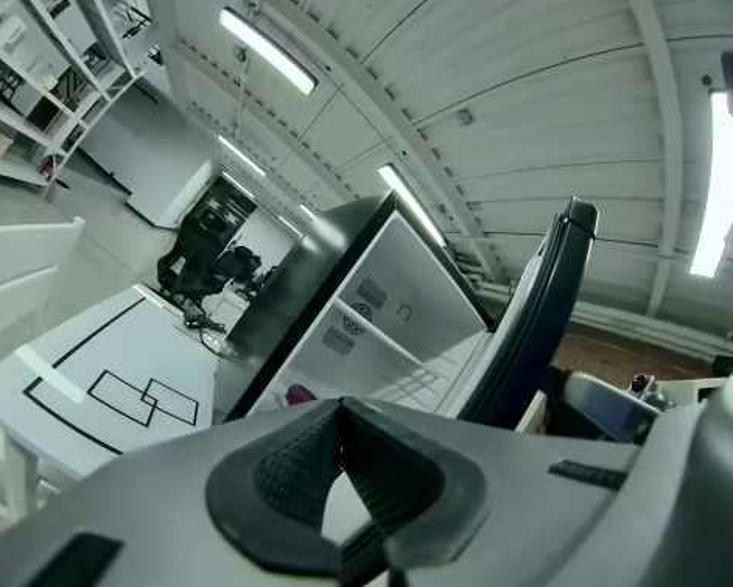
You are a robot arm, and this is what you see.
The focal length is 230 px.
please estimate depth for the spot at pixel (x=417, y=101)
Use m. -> 1.68 meters
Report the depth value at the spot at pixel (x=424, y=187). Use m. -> 2.66 meters
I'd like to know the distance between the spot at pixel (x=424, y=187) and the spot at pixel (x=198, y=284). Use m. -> 2.66 meters
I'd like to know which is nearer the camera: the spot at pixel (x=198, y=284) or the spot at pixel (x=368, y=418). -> The spot at pixel (x=368, y=418)
